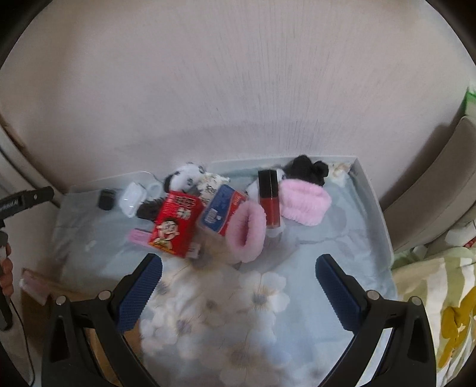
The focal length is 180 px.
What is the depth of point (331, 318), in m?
0.183
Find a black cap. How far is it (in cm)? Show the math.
Pixel: (268, 176)
Edge pixels: (267, 169), (268, 197)
Span in pixels = √((268 − 267)² + (197 − 169)²) = 28 px
True span ≈ 4.1 cm
Depth = focal length × true span ÷ span in pixels = 180 × 4.1 ÷ 28 = 26.4 cm
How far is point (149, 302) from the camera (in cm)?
21.9
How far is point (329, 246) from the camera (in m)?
0.233
